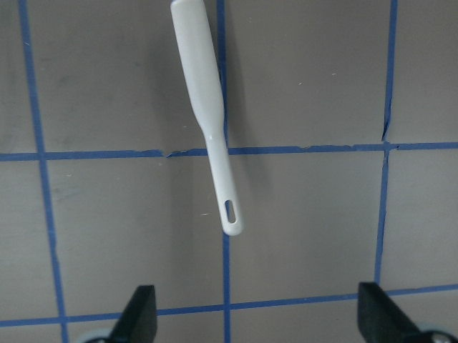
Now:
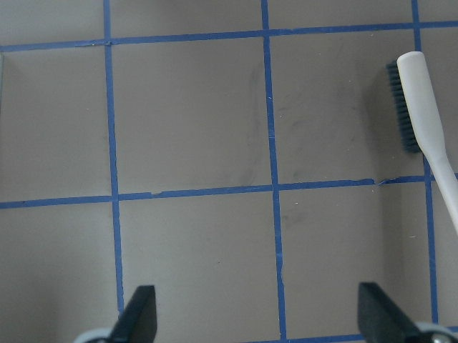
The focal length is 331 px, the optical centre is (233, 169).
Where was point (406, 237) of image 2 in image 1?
[197, 214]
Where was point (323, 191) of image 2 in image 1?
[100, 162]
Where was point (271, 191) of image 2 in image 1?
[37, 161]
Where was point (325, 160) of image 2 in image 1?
[102, 126]
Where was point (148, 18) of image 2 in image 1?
out of view
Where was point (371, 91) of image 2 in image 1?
[158, 43]
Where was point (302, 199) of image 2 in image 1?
[75, 170]
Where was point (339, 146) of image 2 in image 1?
[119, 109]
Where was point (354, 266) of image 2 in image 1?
[139, 244]
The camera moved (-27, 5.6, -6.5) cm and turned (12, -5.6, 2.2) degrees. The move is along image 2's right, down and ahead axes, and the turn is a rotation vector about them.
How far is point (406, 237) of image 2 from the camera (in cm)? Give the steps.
In image 1: (197, 214)
Lens distortion: small
Corrected for the turn = (197, 214) rotated by (-12, 5.6, -2.2) degrees = (232, 288)
Shift in x = 232 − 406 = -174 px
Pixels from centre = 232 − 233 = -1 px
Depth = (focal length × move right − pixels from centre × move ahead) / shift = (331 × (-27) − (-1) × (-6.5)) / (-174) = (-8937 − 6.5) / (-174) = -8943.5 / (-174) = 51.4 cm
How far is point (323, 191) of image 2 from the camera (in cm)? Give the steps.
In image 1: (100, 162)
Lens distortion: small
Corrected for the turn = (100, 162) rotated by (-12, 5.6, -2.2) degrees = (135, 236)
Shift in x = 135 − 323 = -188 px
Pixels from centre = 135 − 233 = -98 px
Depth = (focal length × move right − pixels from centre × move ahead) / shift = (331 × (-27) − (-98) × (-6.5)) / (-188) = (-8937 − 637) / (-188) = -9574 / (-188) = 50.9 cm
